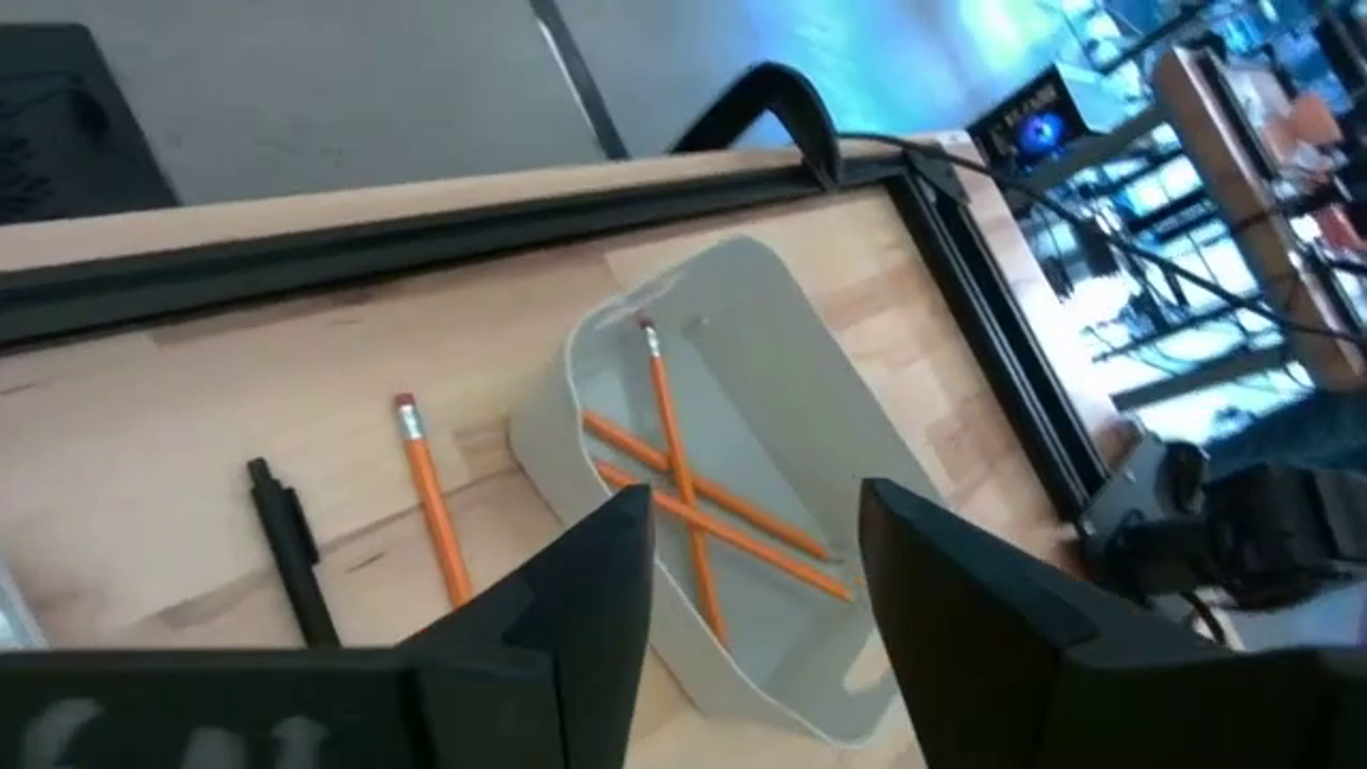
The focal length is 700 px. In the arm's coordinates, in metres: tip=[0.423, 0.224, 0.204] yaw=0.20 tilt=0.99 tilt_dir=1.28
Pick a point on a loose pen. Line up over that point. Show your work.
Loose pen: pixel (289, 560)
Spot straight below the gripper: (403, 648)
Offset right in the image: about -0.046 m
Offset up in the image: about 0.026 m
Image right, in the arm's axes = (cos(yaw), sin(yaw)) = (cos(0.20), sin(0.20)) = (0.980, 0.199)
Image up, in the arm's axes = (-sin(yaw), cos(yaw)) = (-0.199, 0.980)
Move = offset right * image right + offset up * image up = -0.046 * (0.980, 0.199) + 0.026 * (-0.199, 0.980) = (-0.050, 0.016) m
Target = tip + move = (0.423, 0.224) + (-0.050, 0.016) = (0.373, 0.240) m
Distance to move = sqrt((-0.050)^2 + 0.016^2) = 0.052 m
Lined up to begin with (within 0.02 m)? 0.052 >= 0.02, so no
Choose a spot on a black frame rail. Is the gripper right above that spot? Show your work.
Black frame rail: pixel (428, 236)
Spot straight below the gripper: (403, 648)
Offset right in the image: about -0.027 m, after correcting for the viewing angle (in raw pixels, the point is right of the landing spot)
Offset up in the image: about 0.166 m
Image right, in the arm's axes = (cos(yaw), sin(yaw)) = (cos(0.20), sin(0.20)) = (0.980, 0.199)
Image up, in the arm's axes = (-sin(yaw), cos(yaw)) = (-0.199, 0.980)
Move = offset right * image right + offset up * image up = -0.027 * (0.980, 0.199) + 0.166 * (-0.199, 0.980) = (-0.059, 0.157) m
Target = tip + move = (0.423, 0.224) + (-0.059, 0.157) = (0.364, 0.381) m
Distance to move = sqrt((-0.059)^2 + 0.157^2) = 0.168 m
Lined up (within 0.02 m)? 0.168 >= 0.02, so no
